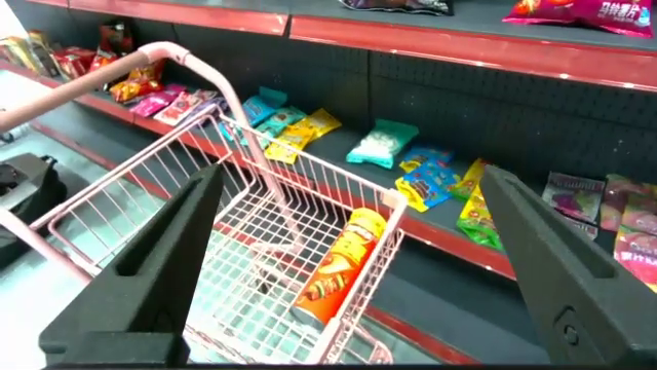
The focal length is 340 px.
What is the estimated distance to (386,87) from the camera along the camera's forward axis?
0.944m

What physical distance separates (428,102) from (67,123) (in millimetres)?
2633

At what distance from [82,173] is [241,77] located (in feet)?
5.537

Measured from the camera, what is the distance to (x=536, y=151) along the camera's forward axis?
2.732 feet

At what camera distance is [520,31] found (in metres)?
0.443

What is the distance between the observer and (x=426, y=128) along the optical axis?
3.132 feet

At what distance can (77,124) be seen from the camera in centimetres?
233.7

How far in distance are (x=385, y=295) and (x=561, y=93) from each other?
0.733m

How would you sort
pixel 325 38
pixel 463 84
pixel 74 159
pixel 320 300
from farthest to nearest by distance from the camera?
pixel 74 159, pixel 463 84, pixel 325 38, pixel 320 300

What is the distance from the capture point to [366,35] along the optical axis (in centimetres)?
55.0

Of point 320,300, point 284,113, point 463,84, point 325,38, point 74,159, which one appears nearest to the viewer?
point 320,300

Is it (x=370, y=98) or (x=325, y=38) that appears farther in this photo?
(x=370, y=98)

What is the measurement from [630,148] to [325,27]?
0.698 m

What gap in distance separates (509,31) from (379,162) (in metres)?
0.481

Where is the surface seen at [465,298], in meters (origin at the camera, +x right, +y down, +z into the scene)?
(0.420, 0.340, 1.040)

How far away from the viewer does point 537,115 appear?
0.776m

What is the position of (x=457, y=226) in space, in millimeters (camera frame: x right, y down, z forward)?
(274, 80, 722)

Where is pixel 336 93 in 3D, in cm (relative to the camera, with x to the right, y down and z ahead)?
(1.6, -30.7, 105.3)

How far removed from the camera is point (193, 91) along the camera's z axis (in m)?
1.354

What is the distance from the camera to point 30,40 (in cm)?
174.2

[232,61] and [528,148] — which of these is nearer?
[528,148]

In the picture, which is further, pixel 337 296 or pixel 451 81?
pixel 451 81

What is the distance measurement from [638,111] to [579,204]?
0.693ft
